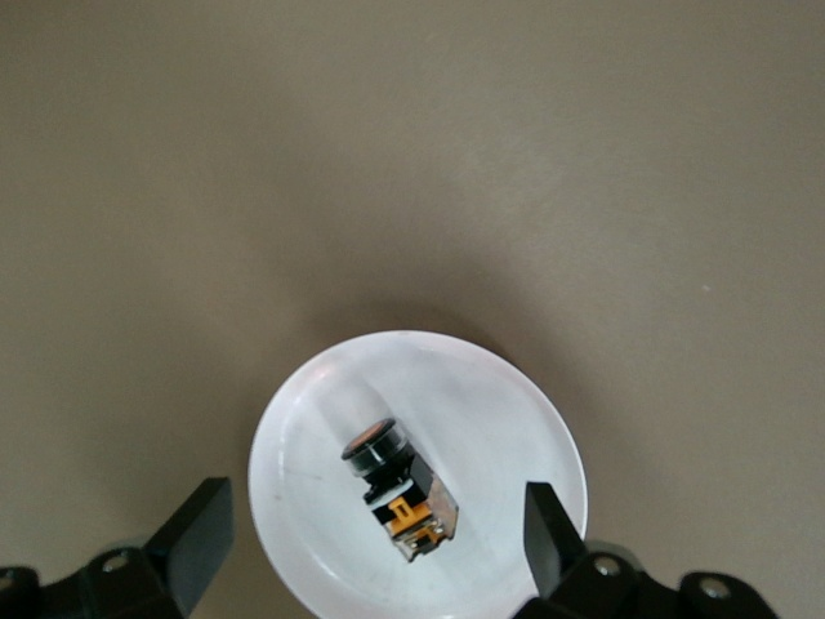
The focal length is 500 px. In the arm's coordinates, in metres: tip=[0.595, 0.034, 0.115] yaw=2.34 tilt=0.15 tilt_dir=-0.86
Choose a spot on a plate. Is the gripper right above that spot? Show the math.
Plate: pixel (473, 415)
Spot straight below the gripper: (424, 400)
Offset right in the image ≈ 0.026 m
Offset up in the image ≈ -0.008 m
Image right, in the arm's axes = (cos(yaw), sin(yaw)) = (cos(2.34), sin(2.34)) = (-0.696, 0.718)
Image up, in the arm's axes = (-sin(yaw), cos(yaw)) = (-0.718, -0.696)
Move = offset right × image right + offset up × image up = 0.026 × (-0.696, 0.718) + (-0.008) × (-0.718, -0.696) = (-0.012, 0.024) m
Goal = tip + move = (0.595, 0.034) + (-0.012, 0.024) = (0.583, 0.058) m
Distance to move = √((-0.012)² + 0.024²) = 0.027 m
Lined up (within 0.02 m)? 0.027 ≥ 0.02, so no
